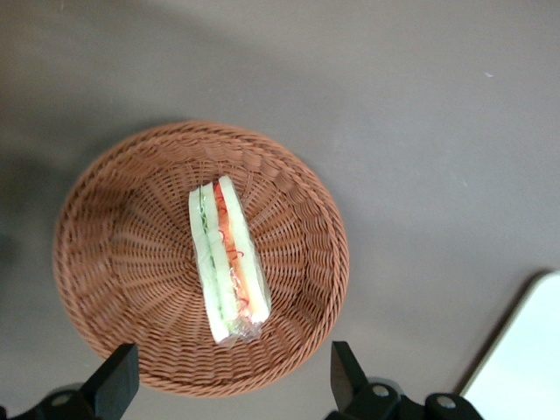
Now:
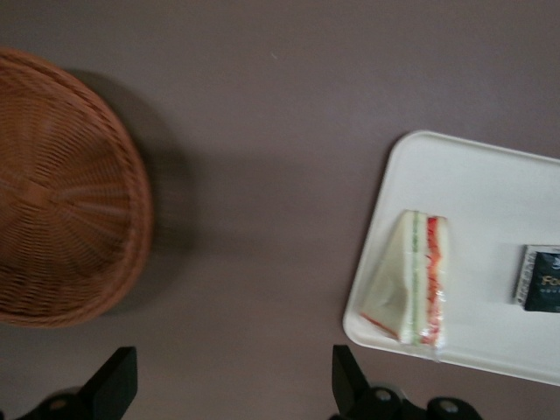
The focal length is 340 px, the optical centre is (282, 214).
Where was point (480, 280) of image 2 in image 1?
out of view
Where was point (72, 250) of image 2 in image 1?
hidden
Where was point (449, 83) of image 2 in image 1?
out of view
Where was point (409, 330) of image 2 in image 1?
out of view
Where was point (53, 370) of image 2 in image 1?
out of view
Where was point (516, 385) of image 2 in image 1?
out of view
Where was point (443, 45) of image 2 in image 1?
out of view
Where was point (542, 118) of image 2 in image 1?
out of view
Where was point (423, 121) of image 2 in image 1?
out of view
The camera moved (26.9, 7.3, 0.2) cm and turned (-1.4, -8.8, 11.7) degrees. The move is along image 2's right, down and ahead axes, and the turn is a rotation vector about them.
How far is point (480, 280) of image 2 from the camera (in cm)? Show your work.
In image 1: out of view, so can't triangulate
Depth ≈ 40.6 cm
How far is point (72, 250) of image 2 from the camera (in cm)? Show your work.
In image 1: hidden, so can't triangulate
Depth ≈ 40.3 cm
